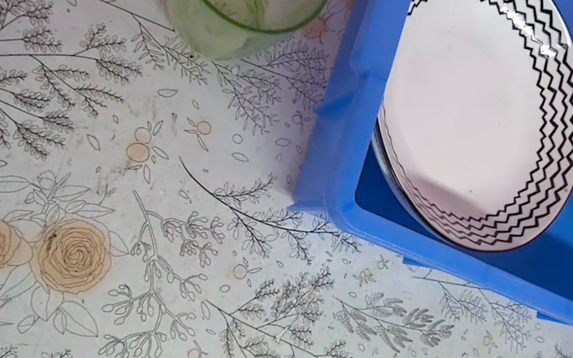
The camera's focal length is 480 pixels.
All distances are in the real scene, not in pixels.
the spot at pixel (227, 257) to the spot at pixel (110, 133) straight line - 10.0cm
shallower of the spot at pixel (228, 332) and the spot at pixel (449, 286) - the spot at pixel (228, 332)
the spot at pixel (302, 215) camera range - 33.8cm
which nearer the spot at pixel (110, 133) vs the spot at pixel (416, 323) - the spot at pixel (110, 133)
